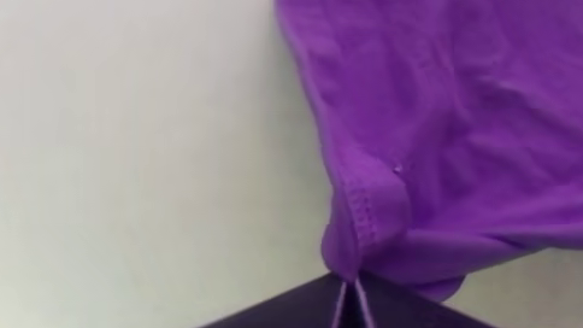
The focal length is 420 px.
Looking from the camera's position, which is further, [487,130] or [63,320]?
[487,130]

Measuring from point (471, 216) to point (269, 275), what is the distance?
10.1 cm

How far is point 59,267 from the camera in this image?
0.561 feet

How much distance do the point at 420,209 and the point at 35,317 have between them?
195 mm

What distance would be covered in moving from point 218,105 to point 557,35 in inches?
8.26

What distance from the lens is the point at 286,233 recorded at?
184mm

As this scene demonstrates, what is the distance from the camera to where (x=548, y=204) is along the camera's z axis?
0.621 ft

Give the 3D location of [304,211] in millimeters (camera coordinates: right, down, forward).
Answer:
(6, 21, 186)

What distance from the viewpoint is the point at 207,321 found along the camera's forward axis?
0.569 feet

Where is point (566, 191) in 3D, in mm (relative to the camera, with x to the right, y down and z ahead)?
(151, 15, 194)

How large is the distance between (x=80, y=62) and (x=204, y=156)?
0.277ft

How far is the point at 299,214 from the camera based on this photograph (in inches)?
7.32

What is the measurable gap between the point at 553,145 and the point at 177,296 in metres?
0.211

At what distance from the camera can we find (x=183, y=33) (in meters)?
0.196

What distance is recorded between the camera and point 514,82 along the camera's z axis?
0.205m

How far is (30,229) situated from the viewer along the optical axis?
0.172 meters

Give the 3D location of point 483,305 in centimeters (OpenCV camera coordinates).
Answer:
(9.6, 7.2, 18.5)

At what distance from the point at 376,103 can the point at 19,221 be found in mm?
185

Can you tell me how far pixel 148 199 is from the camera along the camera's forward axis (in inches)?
7.12
